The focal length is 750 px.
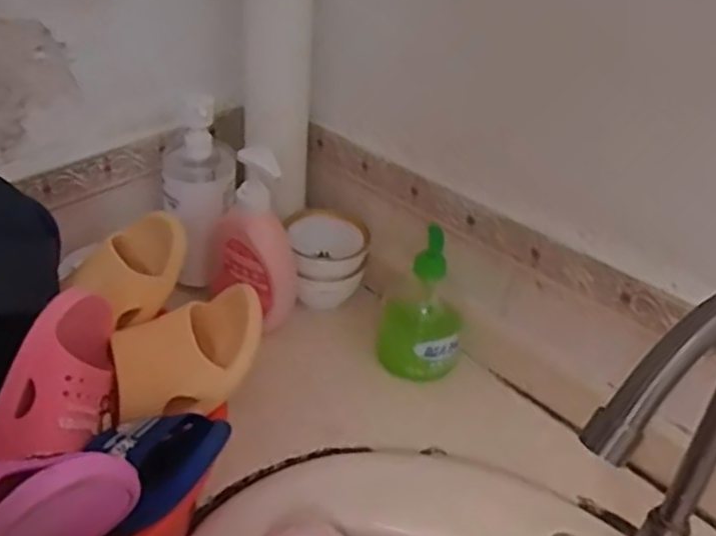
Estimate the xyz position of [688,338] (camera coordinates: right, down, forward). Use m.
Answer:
(0.149, 0.031, 0.371)

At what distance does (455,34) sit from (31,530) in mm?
610

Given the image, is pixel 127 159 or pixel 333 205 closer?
pixel 127 159

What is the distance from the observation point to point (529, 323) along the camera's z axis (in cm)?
77.1

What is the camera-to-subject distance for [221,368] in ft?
1.93

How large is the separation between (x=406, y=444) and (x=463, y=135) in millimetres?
322

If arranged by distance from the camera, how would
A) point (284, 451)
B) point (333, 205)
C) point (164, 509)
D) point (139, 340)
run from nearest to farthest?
point (164, 509) → point (139, 340) → point (284, 451) → point (333, 205)

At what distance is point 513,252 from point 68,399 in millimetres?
435

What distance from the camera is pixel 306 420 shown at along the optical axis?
2.492 ft

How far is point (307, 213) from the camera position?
2.877ft

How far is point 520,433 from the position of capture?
0.75m

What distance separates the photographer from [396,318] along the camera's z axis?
78.3 centimetres

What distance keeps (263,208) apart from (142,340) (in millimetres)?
220

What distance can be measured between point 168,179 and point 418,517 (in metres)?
0.43

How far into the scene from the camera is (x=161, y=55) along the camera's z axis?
0.77 metres

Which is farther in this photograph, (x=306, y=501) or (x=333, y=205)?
(x=333, y=205)

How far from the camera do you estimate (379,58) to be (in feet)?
2.79

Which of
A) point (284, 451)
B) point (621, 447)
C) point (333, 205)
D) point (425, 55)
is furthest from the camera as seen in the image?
point (333, 205)

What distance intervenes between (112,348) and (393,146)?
405mm

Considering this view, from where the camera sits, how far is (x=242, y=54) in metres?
0.84

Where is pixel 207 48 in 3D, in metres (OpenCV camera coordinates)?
(-0.167, -0.244, 0.806)

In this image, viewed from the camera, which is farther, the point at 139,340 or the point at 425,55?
the point at 425,55

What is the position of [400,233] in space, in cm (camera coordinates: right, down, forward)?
(4.3, -3.9, 83.7)
